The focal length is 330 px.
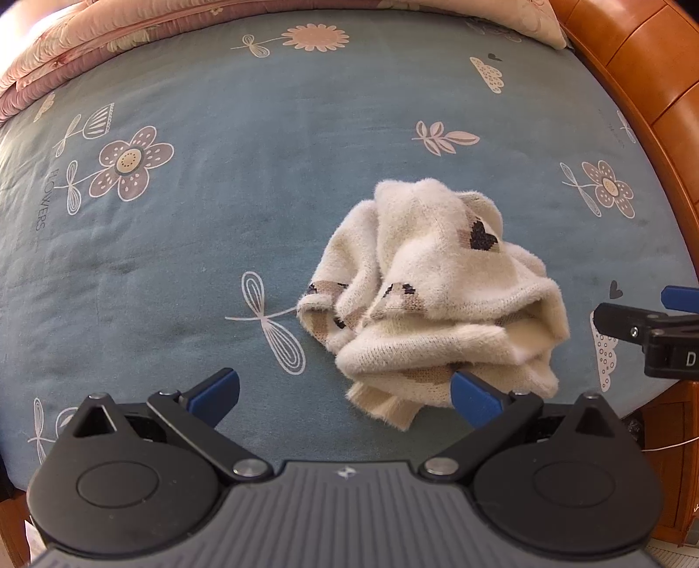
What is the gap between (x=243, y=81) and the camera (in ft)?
1.624

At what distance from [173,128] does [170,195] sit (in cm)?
15.2

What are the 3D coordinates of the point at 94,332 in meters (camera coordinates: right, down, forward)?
(-0.360, 0.053, 0.362)

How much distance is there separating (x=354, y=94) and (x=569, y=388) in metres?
0.599

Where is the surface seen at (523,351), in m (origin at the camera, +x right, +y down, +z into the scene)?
(0.166, 0.052, 0.268)

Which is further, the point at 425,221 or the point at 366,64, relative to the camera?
the point at 366,64

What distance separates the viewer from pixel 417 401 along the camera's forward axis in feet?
0.931

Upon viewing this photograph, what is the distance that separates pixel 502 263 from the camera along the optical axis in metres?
0.297

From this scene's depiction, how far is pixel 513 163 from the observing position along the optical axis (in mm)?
482

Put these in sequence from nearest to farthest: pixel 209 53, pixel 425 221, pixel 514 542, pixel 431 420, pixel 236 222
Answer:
pixel 514 542
pixel 425 221
pixel 431 420
pixel 236 222
pixel 209 53

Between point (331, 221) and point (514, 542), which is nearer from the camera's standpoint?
point (514, 542)

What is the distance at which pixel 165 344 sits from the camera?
36.7 centimetres

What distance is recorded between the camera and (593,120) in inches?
21.92

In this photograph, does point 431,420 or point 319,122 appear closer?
point 431,420

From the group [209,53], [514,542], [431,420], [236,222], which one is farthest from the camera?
[209,53]

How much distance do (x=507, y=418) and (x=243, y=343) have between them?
34.2 cm

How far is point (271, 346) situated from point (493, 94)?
637 millimetres

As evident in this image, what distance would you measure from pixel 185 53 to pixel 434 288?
29.89 inches

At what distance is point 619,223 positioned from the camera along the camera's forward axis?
1.549 ft

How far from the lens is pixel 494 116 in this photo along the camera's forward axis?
51.2 centimetres

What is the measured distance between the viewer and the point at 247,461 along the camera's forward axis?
0.063 metres

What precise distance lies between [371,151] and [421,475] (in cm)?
48.1

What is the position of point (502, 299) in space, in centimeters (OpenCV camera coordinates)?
(14.2, 0.4, 27.1)
